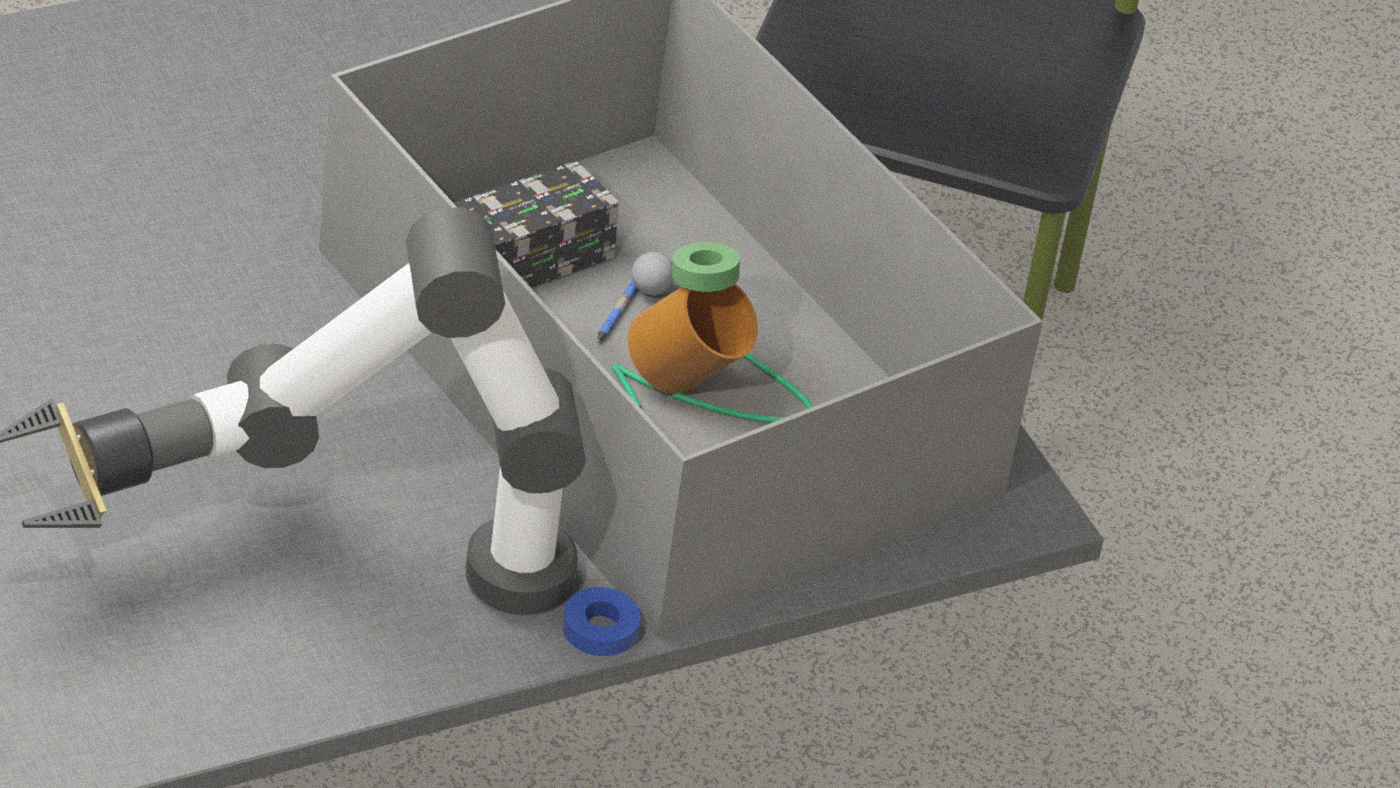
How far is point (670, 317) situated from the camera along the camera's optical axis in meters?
4.130

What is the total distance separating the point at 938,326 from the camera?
415.4 centimetres

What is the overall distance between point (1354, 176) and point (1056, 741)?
1.197 m

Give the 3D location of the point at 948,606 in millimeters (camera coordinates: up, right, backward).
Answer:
(-255, 299, -5261)

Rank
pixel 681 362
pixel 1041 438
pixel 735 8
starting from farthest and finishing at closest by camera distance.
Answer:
pixel 735 8 → pixel 1041 438 → pixel 681 362

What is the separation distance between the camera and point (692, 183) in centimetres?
444.2

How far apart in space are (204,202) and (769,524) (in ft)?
2.428

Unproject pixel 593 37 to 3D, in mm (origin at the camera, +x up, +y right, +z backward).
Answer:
(353, -106, -4341)

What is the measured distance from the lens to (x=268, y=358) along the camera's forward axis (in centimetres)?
393.2

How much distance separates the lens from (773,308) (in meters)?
4.313

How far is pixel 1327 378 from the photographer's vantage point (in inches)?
222.27

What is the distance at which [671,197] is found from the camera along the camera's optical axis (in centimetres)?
442.2

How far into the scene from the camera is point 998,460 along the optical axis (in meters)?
4.114

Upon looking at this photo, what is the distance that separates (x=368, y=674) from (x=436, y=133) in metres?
0.646

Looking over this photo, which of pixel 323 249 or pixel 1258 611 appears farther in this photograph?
pixel 1258 611

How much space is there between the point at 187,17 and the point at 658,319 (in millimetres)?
716
